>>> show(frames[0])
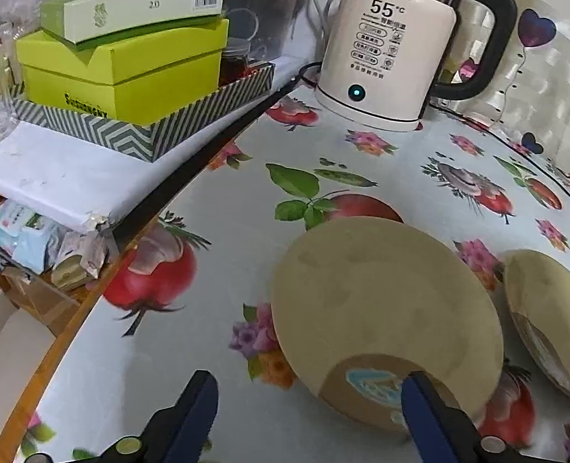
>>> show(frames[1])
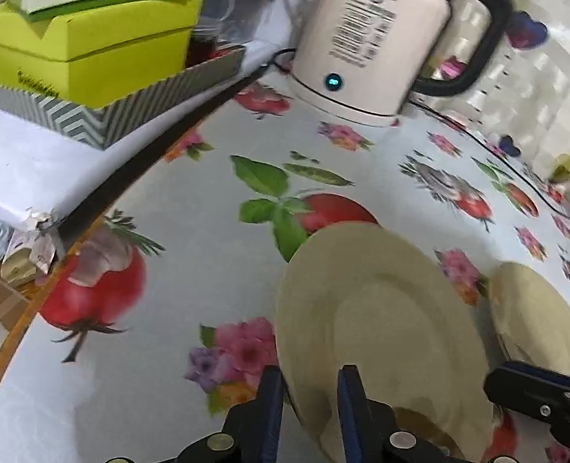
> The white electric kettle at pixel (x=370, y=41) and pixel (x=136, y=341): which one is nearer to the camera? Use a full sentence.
Between the white electric kettle at pixel (x=370, y=41) and pixel (x=136, y=341), the one closer to the camera is pixel (x=136, y=341).
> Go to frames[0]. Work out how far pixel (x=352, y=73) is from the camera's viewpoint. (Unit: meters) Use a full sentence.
Seen from the camera, pixel (x=352, y=73) lies at a depth of 0.360 meters.
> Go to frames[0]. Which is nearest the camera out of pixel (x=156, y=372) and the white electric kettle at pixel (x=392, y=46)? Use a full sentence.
Of the white electric kettle at pixel (x=392, y=46) and pixel (x=156, y=372), the one nearer the lens is pixel (x=156, y=372).
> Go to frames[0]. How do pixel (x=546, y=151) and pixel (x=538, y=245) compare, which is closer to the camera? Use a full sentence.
When pixel (x=546, y=151) and pixel (x=538, y=245) are compared by distance to the camera, the closer is pixel (x=538, y=245).
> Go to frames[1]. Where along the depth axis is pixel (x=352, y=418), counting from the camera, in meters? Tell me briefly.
Pixel (x=352, y=418) lies at roughly 0.080 meters from the camera.
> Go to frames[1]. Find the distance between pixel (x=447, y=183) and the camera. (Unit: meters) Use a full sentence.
The estimated depth of pixel (x=447, y=183) from the camera is 0.336 meters.
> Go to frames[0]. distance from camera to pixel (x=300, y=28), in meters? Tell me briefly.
Pixel (x=300, y=28) has a depth from the camera of 0.538 meters.
